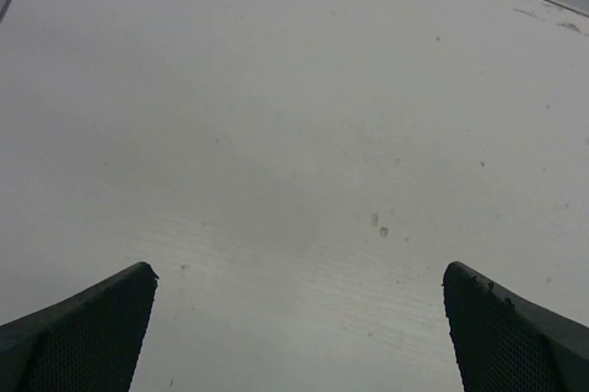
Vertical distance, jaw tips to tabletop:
0.187 metres
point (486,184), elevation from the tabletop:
0.000 metres
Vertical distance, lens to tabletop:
0.336 metres
